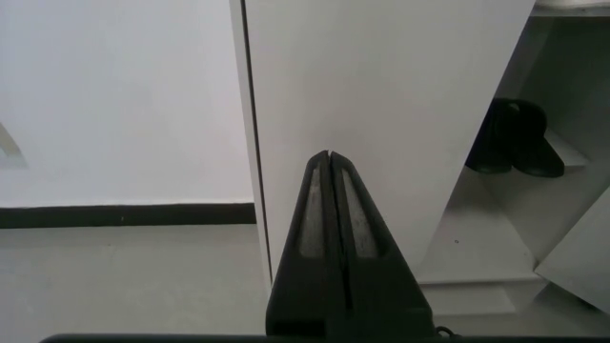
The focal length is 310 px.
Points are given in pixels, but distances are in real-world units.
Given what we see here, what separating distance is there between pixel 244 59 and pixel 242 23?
2.6 centimetres

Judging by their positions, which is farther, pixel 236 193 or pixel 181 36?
pixel 236 193

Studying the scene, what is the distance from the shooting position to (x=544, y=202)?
0.50 m

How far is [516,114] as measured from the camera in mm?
456

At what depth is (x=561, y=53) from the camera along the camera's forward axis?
0.47 m

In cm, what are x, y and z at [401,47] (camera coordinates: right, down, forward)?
(7.9, -10.4, 24.9)

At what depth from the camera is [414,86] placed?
272 mm

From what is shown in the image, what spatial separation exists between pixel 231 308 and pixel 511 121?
0.56 meters

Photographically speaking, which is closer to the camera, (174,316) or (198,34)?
(198,34)

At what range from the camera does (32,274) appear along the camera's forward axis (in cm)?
63.1

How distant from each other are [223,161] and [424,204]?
400 millimetres

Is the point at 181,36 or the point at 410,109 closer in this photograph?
the point at 410,109

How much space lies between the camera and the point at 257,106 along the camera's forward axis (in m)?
0.27

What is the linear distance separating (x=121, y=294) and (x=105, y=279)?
0.182ft

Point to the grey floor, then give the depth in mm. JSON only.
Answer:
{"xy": [125, 285], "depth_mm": 615}

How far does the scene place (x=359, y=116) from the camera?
287 millimetres

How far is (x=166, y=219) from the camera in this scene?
0.71m

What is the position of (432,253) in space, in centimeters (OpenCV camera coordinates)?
(22.1, 13.3, 53.2)
